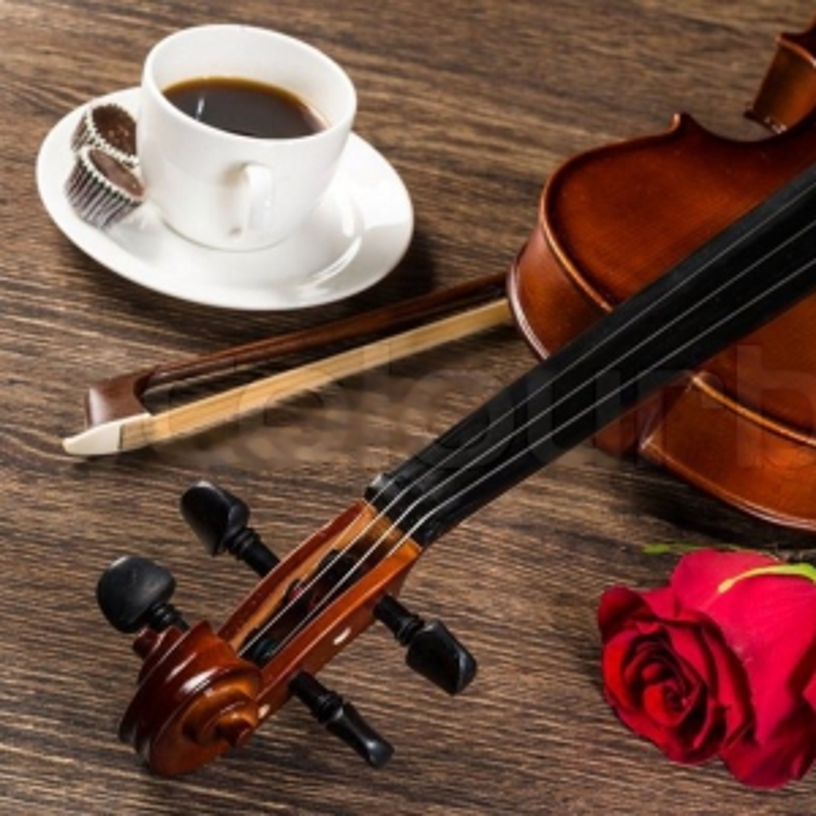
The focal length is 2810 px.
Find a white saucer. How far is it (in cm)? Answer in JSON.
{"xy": [254, 276], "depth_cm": 94.3}
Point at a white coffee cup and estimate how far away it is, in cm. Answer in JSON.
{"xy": [238, 164], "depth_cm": 91.7}
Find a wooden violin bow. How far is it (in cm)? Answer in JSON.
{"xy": [210, 412], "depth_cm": 89.4}
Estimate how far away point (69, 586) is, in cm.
84.4
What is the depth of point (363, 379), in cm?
93.1
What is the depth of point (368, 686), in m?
0.849
